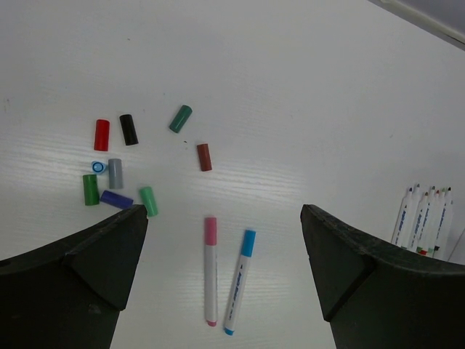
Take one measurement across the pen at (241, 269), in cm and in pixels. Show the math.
Real size ≈ 12.3 cm
Edge pixels: (227, 334), (250, 230)
Size in the image = √((250 - 227)² + (334 - 230)²) = 107 px
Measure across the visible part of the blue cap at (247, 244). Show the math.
Real size ≈ 3.1 cm
Edge pixels: (245, 256), (250, 230)
Size in the image = √((250 - 245)² + (256 - 230)²) = 26 px
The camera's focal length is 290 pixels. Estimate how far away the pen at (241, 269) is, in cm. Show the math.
Depth = focal length · real size / size in the image = 290 · 12.3 / 107 = 33.3 cm
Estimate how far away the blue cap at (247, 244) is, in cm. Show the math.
Depth = focal length · real size / size in the image = 290 · 3.1 / 26 = 34.6 cm
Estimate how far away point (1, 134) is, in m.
0.251
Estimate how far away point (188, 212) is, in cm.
31.6
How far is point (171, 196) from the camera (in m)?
0.309
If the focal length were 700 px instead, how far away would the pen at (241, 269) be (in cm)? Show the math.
Depth = focal length · real size / size in the image = 700 · 12.3 / 107 = 80.5 cm
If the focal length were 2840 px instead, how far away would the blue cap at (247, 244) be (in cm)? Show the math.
Depth = focal length · real size / size in the image = 2840 · 3.1 / 26 = 338.6 cm
